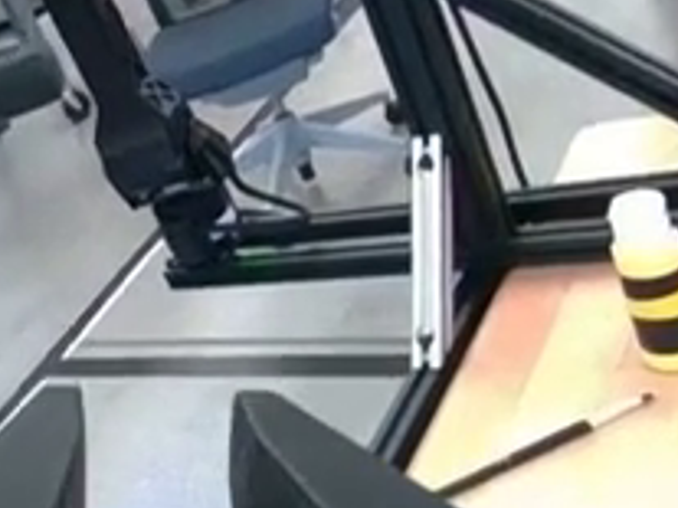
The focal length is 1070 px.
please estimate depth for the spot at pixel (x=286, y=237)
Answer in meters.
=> about 0.888 meters
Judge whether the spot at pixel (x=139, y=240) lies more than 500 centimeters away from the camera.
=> no
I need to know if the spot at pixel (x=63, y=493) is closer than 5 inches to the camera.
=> yes
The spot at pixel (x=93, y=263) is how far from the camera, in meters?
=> about 3.135 meters
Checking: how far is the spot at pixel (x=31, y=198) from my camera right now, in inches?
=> about 151.7 inches
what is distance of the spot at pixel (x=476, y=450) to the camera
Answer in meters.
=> about 0.628 meters
